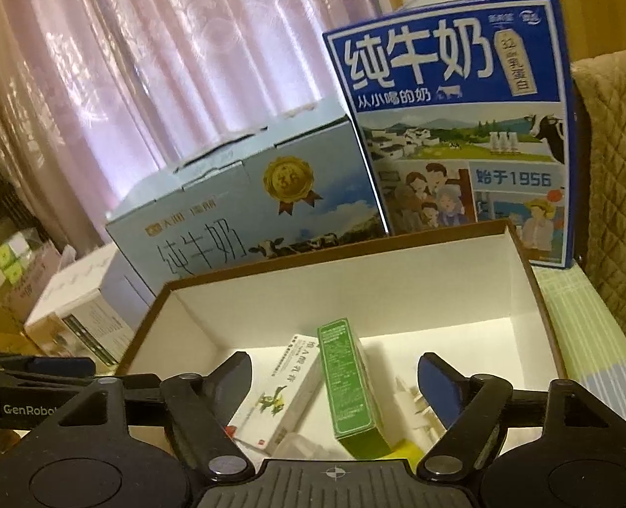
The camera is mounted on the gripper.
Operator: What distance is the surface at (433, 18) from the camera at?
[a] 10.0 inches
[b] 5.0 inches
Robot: a
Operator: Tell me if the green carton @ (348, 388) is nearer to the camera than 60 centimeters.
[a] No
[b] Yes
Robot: b
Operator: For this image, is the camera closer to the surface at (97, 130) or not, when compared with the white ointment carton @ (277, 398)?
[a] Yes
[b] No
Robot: b
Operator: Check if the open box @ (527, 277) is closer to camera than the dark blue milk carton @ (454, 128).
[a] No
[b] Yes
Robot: b
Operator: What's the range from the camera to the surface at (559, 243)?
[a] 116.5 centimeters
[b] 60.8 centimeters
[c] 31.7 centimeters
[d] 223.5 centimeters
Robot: c
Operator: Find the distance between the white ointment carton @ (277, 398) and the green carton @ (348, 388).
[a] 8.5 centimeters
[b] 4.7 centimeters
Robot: a
